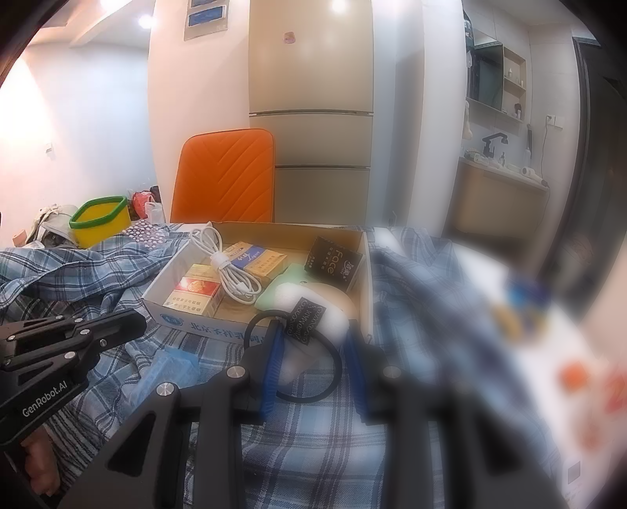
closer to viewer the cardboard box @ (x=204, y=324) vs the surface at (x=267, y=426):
The surface at (x=267, y=426).
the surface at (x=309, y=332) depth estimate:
105 mm.
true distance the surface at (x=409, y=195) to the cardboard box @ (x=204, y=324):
1173 mm.
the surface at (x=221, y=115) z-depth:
1230 mm.
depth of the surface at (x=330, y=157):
939 mm.
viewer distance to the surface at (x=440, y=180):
1032 mm.
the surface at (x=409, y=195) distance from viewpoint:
1133 mm.
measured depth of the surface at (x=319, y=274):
286 mm.
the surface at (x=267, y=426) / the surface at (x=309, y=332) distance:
114 mm.
